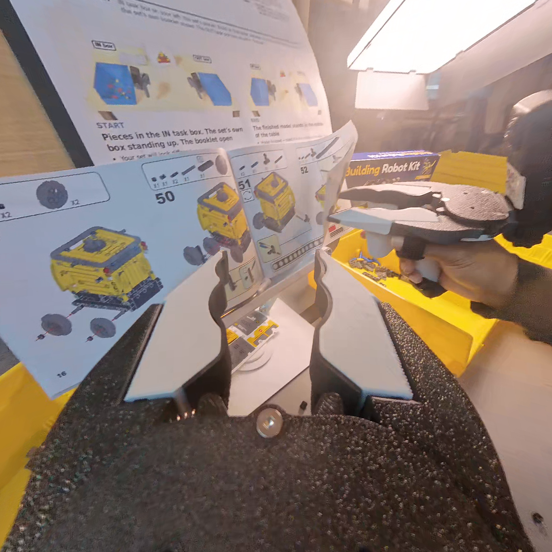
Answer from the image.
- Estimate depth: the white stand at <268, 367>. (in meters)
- around 0.343 meters
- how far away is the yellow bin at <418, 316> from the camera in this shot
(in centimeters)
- around 31.7 centimeters
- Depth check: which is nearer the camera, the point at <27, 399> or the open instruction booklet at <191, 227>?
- the open instruction booklet at <191, 227>
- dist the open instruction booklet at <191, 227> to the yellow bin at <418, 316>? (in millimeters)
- around 309 millimeters
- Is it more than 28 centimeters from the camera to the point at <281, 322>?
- yes
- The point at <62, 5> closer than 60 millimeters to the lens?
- no
